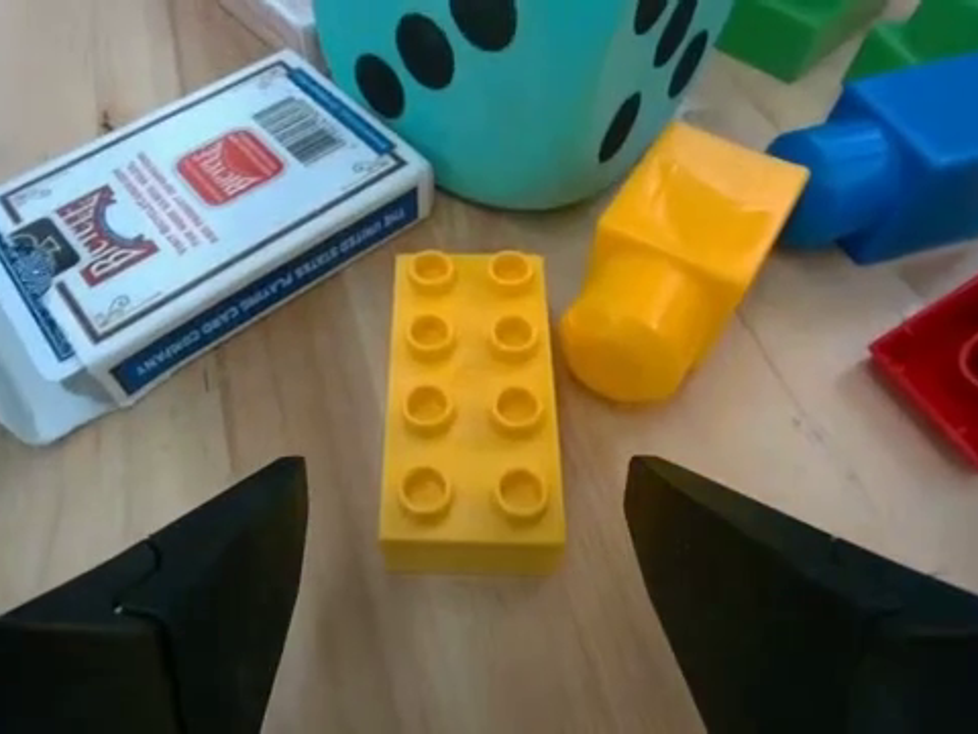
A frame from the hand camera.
Query: To reach the cyan dotted die, does the blue brick near <936, 145> need to go left or right, judging by the image?
Result: Left
Query: If the robot picked up the yellow brick near <469, 520>, which horizontal direction would it need to carry it to reach the blue brick near <936, 145>?
Result: Right
Query: Which way in the image, up or down, should the robot move the blue brick near <936, 145> to put it at the yellow brick near <469, 520>?
Result: Down
Query: Would advancing the gripper 0.09 m along its pointing direction carry the fingertips beyond the point level with the cyan dotted die? Reply YES or NO.
Result: YES
